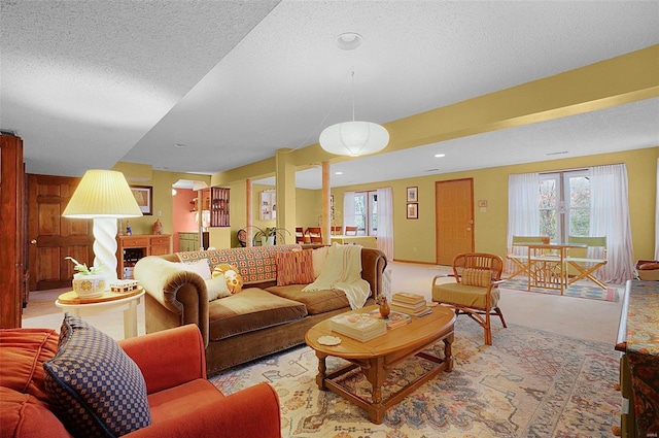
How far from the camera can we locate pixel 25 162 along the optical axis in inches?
165

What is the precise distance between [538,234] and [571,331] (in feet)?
12.7

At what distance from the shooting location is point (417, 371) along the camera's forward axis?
2.30 metres

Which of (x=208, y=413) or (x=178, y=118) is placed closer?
(x=208, y=413)

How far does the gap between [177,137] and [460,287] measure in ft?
14.0

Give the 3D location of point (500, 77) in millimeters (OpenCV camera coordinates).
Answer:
(1503, -1236, 2748)

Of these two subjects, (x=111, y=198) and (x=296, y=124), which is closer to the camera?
(x=111, y=198)

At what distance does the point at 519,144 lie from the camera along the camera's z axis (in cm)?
502

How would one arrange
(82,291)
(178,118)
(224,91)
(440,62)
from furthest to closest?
1. (178,118)
2. (224,91)
3. (440,62)
4. (82,291)

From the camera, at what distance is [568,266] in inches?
242

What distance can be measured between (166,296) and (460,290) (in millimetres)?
2590

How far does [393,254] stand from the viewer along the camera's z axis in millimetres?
9031

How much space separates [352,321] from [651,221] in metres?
6.21

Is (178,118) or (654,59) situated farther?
(178,118)

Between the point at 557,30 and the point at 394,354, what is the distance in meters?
2.32

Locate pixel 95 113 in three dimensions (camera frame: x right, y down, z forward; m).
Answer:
(-1.80, -0.81, 2.40)

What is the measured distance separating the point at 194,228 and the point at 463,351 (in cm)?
935

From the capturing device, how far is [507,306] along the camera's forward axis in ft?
13.5

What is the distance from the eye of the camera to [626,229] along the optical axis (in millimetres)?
5465

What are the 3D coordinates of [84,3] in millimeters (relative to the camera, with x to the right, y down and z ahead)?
(-956, -841, 1226)

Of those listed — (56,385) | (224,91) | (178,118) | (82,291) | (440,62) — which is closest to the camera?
(56,385)

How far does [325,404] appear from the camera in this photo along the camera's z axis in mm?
1910

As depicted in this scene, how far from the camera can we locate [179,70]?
182 cm
